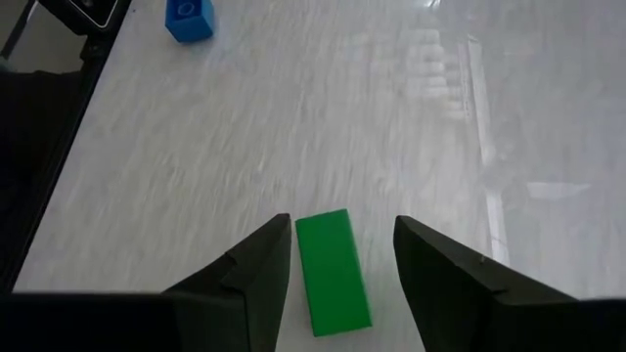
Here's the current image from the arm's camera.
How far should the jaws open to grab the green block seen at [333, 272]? Just about 0.030 m.
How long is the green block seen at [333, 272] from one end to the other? Probably 0.060 m.
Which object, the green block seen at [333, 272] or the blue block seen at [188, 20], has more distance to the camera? That's the blue block.
